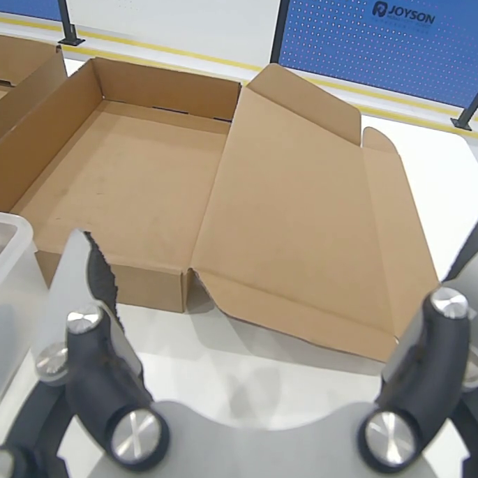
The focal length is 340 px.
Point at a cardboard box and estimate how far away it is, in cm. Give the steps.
Pixel: (294, 218)
Opposite edges: (2, 139), (422, 233)
Span in the image = √((422 - 2)² + (233 - 139)²) = 430 px
True span ≈ 48.1 cm
Depth = focal length × true span / span in the image = 340 × 48.1 / 430 = 38.0 cm
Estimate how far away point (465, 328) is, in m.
0.075
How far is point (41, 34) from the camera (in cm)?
231.2
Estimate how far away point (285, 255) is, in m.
0.310
